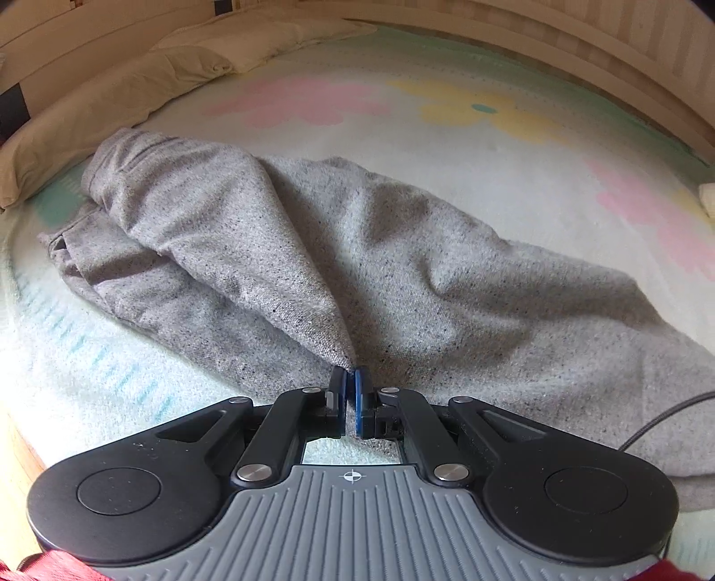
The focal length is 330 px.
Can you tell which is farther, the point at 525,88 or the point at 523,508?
the point at 525,88

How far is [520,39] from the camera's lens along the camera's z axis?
28.41 inches

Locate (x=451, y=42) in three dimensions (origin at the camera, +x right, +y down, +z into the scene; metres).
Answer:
(0.310, -0.871, 0.826)

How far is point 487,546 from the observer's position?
0.04 meters

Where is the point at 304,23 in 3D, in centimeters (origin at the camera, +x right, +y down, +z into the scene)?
(-15.5, -82.2, 71.6)

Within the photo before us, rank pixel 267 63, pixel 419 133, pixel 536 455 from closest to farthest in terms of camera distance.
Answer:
1. pixel 536 455
2. pixel 419 133
3. pixel 267 63

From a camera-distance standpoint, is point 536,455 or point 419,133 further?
point 419,133

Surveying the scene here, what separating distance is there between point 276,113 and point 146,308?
0.37 m

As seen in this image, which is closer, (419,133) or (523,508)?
(523,508)

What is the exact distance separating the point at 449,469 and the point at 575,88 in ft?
4.02

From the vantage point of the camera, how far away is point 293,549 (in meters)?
0.04

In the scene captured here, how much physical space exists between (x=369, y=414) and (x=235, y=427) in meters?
0.04

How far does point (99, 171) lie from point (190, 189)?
16.2 centimetres

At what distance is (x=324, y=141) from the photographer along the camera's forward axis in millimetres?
374

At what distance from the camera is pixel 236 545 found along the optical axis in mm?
43

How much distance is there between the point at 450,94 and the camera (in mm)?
521

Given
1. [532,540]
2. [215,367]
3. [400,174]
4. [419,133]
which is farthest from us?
[419,133]

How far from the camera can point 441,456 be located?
0.07 meters

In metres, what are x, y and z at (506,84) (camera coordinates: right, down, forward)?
(0.366, -0.540, 0.631)

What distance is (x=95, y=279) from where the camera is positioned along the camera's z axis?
0.21 m

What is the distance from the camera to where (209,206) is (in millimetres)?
197

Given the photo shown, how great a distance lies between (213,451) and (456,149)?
42.0 cm

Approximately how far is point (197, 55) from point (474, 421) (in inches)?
30.75
